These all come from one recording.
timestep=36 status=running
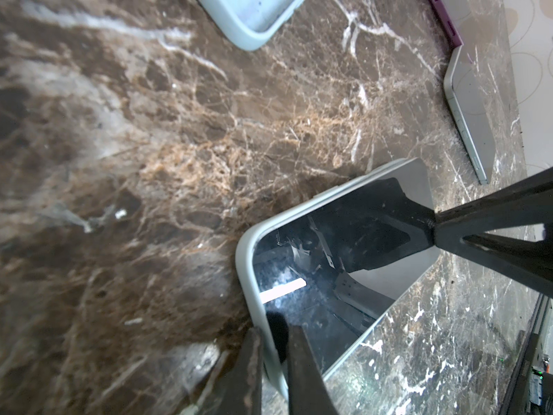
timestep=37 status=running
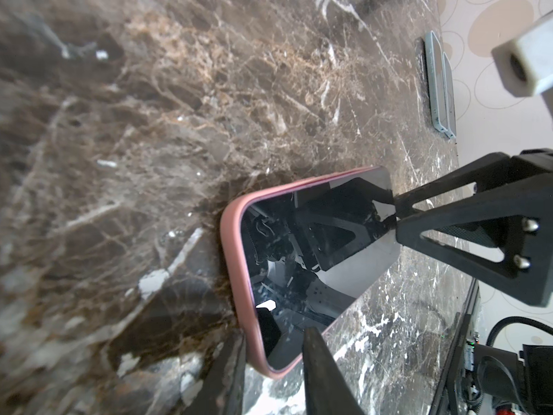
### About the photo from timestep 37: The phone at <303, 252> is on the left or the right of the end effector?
My answer: right.

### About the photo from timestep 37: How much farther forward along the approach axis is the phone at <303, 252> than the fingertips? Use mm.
Roughly 32 mm.

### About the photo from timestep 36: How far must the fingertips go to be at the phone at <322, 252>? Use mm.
About 43 mm.

